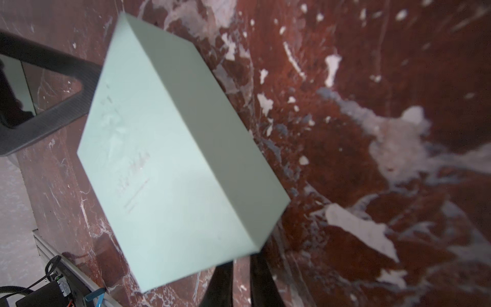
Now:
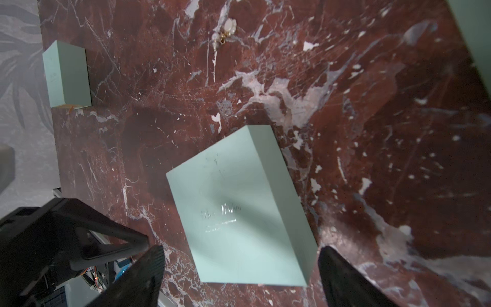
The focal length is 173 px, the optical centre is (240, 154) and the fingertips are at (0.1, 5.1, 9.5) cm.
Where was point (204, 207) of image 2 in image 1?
[118, 176]
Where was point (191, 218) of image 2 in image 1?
[108, 200]
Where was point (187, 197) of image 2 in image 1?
[100, 169]
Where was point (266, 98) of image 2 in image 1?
[181, 9]
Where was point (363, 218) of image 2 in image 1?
[341, 125]
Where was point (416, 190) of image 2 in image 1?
[415, 35]
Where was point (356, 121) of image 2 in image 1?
out of view
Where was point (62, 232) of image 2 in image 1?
out of view
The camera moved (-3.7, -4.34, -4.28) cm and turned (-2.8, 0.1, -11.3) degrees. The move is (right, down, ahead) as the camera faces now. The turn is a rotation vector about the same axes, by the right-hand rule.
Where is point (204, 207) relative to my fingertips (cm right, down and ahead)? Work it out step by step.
Same point in image 1: (118, 176)
Lens distortion: small
With the camera's turn undone = (118, 176) rotated by (2.8, -0.1, 11.3) degrees = (117, 143)
Parallax in x = 117 − 204 = -87 px
Pixels from centre = 117 − 240 = -123 px
Depth = (focal length × move right − pixels from centre × move ahead) ÷ parallax = (173 × (-3.7) − (-123) × (-4.28)) ÷ (-87) = (-640.1 − 526.44) ÷ (-87) = -1166.54 ÷ (-87) = 13.4 cm
Right of the camera ≈ -2.7 cm
Down from the camera ≈ 3.9 cm
Offset = (right, down, depth) − fingertips = (-2.7, 3.9, 13.4) − (0.1, 5.1, 9.5) = (-2.8, -1.2, 3.9) cm
If I closed now, would that point be between the fingertips? no
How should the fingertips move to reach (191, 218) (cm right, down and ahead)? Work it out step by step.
Same point in image 1: (108, 200)
Lens distortion: small
With the camera's turn undone = (108, 200) rotated by (2.8, -0.1, 11.3) degrees = (103, 165)
Parallax in x = 103 − 191 = -88 px
Pixels from centre = 103 − 240 = -137 px
Depth = (focal length × move right − pixels from centre × move ahead) ÷ parallax = (173 × (-3.7) − (-137) × (-4.28)) ÷ (-88) = (-640.1 − 586.36) ÷ (-88) = -1226.46 ÷ (-88) = 13.9 cm
Right of the camera ≈ -4.0 cm
Down from the camera ≈ 4.9 cm
Offset = (right, down, depth) − fingertips = (-4.0, 4.9, 13.9) − (0.1, 5.1, 9.5) = (-4.1, -0.2, 4.4) cm
If I closed now, would that point be between the fingertips? no
